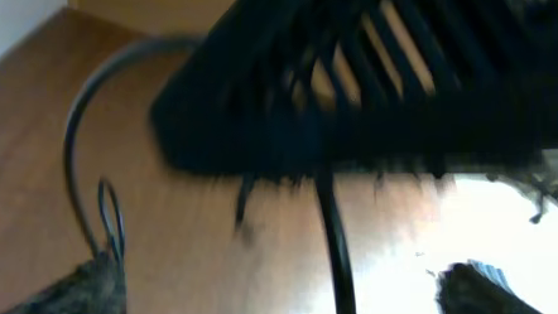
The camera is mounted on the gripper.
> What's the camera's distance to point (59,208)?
18 in.
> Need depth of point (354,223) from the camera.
24 in.
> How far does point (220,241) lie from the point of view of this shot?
20 in.
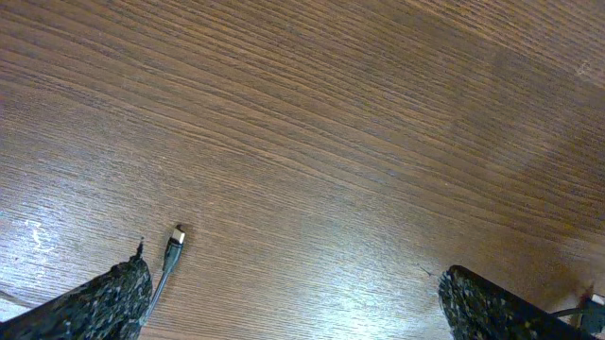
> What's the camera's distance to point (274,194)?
7 in.
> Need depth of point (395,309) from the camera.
9 in.
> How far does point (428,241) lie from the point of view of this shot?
8 in.
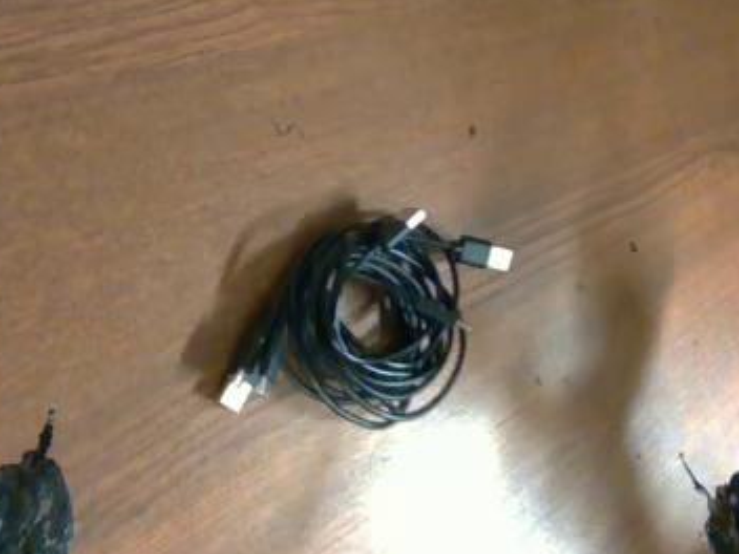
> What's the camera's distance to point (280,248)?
13 in.
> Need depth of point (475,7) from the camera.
16 in.
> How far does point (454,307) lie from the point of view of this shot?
14 in.
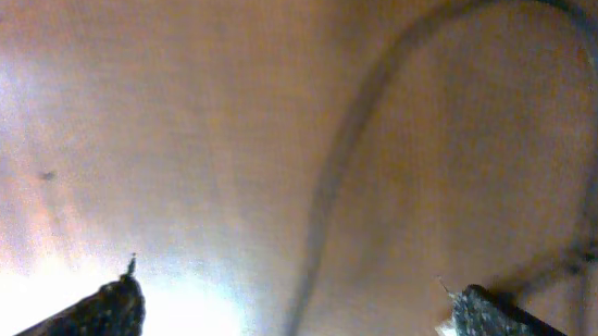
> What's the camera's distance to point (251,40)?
6 in.
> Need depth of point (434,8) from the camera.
5 in.
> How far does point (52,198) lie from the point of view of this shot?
7 in.
